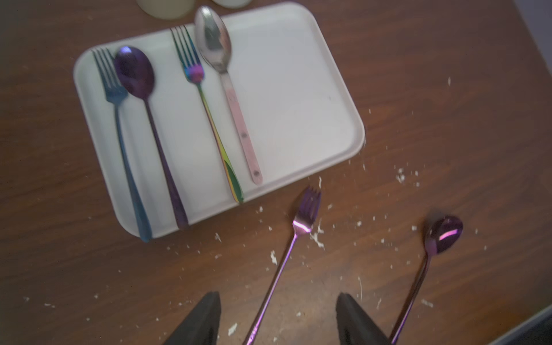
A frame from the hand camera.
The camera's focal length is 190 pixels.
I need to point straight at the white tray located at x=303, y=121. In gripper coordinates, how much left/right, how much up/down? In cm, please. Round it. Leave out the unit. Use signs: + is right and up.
(4, 4)
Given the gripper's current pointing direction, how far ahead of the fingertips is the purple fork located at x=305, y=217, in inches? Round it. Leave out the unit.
5
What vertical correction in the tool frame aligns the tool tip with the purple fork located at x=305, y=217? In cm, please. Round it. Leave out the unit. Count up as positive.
-6
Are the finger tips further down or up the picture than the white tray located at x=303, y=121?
down
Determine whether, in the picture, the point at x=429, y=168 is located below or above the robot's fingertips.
above
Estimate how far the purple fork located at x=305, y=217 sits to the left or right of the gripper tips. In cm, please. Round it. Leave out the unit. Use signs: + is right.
4
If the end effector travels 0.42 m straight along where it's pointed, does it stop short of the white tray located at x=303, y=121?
nope
